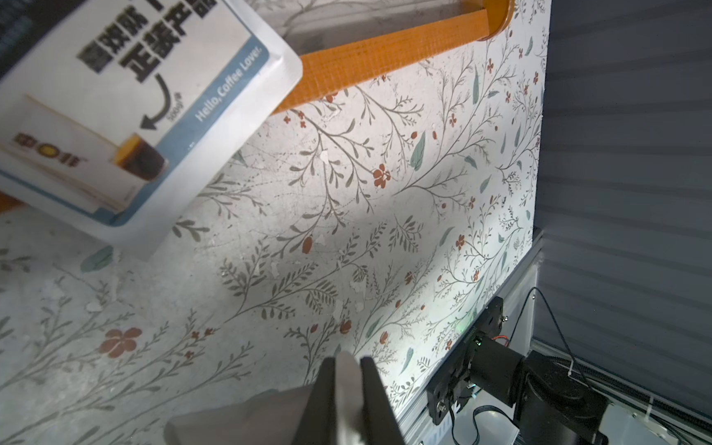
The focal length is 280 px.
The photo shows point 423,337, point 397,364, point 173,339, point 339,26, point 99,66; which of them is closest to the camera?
point 99,66

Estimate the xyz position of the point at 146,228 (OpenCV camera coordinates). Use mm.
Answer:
(-74, 2, 95)

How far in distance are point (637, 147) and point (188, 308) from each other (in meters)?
0.607

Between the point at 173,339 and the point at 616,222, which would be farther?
the point at 616,222

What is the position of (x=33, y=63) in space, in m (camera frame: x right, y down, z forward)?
(-0.080, -0.037, 0.064)

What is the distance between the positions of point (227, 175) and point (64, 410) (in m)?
0.115

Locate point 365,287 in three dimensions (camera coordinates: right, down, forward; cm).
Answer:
(0.7, 5.0, 23.0)

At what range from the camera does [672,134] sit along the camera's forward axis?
0.402m

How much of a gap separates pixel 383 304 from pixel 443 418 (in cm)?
24.2

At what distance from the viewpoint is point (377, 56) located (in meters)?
0.160

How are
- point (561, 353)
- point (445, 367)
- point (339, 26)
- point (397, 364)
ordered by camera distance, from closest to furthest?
point (339, 26) < point (397, 364) < point (445, 367) < point (561, 353)

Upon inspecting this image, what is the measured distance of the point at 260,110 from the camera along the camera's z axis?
105 mm

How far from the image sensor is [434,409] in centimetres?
35.2

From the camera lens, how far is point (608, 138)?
44.9 centimetres

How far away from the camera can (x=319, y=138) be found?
0.172 m

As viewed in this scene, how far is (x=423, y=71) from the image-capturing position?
22.9 cm

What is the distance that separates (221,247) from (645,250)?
2.091 ft

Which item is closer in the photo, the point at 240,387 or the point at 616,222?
the point at 240,387

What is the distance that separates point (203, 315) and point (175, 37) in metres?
0.121

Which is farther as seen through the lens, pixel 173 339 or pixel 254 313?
pixel 254 313

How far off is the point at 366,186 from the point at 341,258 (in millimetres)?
54

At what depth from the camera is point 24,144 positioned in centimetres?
6.8

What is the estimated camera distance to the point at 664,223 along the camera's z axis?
44.3 centimetres
